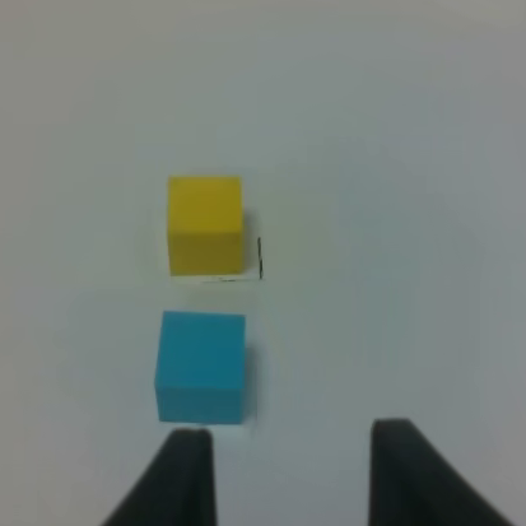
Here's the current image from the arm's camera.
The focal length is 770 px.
Operator: For alignment with the blue cube at pixel (203,366), would you move the gripper left or right?
1. right 2. left
Robot: 2
Operator: Give me the side offset to the yellow cube at pixel (204,224), measured from the fingertips.
1. right 0.023 meters 2. left 0.023 meters
Robot: 2
Operator: How far ahead of the fingertips, in the direction they point, is the blue cube at pixel (203,366)?
1. 0.359 meters 2. 0.134 meters 3. 0.082 meters 4. 0.220 meters
Robot: 4
